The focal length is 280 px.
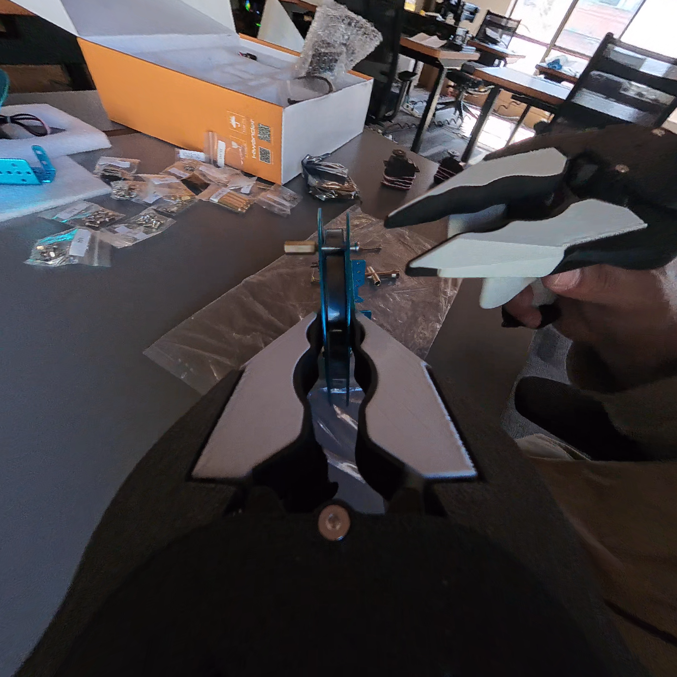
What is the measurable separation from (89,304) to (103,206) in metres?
0.14

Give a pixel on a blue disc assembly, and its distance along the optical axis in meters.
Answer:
(335, 311), 0.125 meters

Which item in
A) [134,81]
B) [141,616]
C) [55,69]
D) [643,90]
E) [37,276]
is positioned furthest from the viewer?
[55,69]

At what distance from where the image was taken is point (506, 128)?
3787 mm

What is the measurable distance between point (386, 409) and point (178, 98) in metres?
0.47

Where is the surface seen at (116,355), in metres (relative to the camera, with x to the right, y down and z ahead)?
(-0.156, 0.012, 0.200)

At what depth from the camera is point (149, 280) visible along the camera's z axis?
0.808ft

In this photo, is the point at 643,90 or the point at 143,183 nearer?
the point at 143,183

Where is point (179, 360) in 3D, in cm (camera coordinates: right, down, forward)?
(-11.6, 1.6, 20.7)

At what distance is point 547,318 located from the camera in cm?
20.9

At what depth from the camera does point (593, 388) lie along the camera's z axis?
231 millimetres

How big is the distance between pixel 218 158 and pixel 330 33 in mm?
312

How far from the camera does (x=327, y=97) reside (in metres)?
0.40

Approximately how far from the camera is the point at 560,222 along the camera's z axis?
0.423 ft

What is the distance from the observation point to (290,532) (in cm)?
5.0

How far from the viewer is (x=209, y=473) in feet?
0.21

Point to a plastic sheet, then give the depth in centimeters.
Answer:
[234,329], 23.2 centimeters

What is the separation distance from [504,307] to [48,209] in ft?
1.42

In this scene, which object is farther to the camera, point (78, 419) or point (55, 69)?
point (55, 69)
